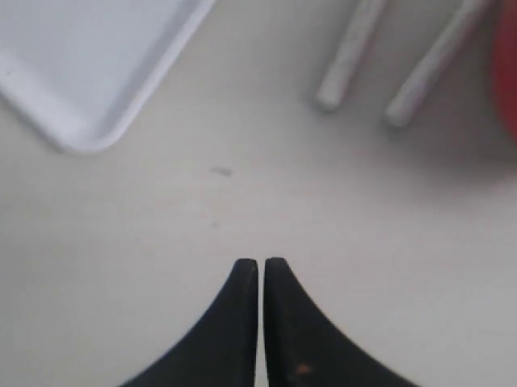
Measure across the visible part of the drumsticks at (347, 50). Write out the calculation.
Real span ~ 1.4 cm
Edge pixels: (337, 46), (361, 57)
Span in pixels = sqrt((361 - 337)**2 + (57 - 46)**2) = 26 px
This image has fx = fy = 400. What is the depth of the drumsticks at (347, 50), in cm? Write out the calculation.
Depth = focal length * real span / span in pixels = 400 * 1.4 / 26 = 21.5 cm
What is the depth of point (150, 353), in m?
0.265
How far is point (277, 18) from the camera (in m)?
0.229
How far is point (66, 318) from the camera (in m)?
0.273
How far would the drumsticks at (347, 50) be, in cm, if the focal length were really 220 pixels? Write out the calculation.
Depth = focal length * real span / span in pixels = 220 * 1.4 / 26 = 11.8 cm
